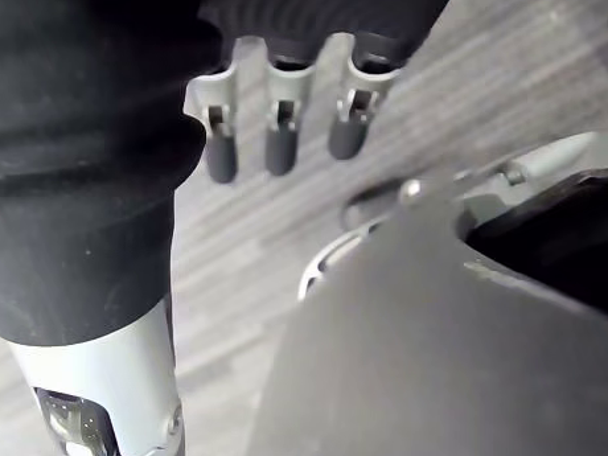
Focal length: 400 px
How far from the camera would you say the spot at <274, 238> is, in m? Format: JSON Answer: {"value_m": 0.638}
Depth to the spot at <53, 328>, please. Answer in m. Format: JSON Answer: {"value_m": 0.063}
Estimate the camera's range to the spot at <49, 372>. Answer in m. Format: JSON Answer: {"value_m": 0.068}
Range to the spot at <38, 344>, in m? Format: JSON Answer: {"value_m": 0.065}
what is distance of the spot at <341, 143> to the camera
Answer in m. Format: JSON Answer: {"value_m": 0.174}
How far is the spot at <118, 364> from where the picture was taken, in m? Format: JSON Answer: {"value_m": 0.072}
